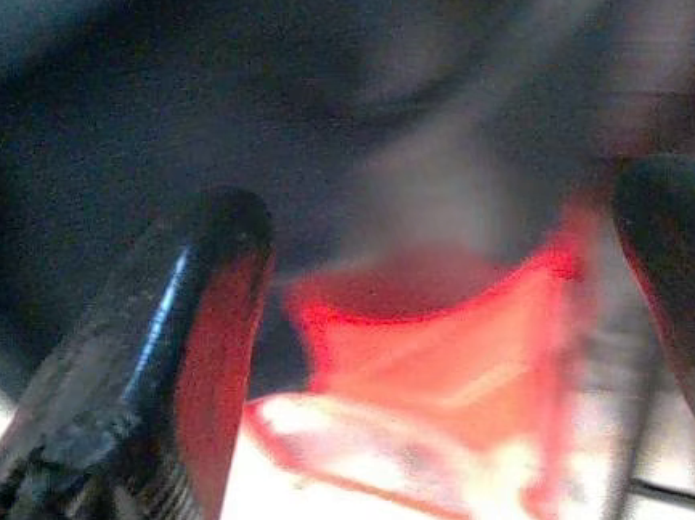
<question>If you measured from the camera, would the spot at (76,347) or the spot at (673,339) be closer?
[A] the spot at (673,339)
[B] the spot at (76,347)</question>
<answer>[B]</answer>
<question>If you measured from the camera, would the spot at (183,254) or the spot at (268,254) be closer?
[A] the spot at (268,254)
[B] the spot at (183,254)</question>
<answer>[B]</answer>
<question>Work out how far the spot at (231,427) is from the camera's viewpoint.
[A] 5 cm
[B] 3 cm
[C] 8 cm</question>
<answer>[C]</answer>
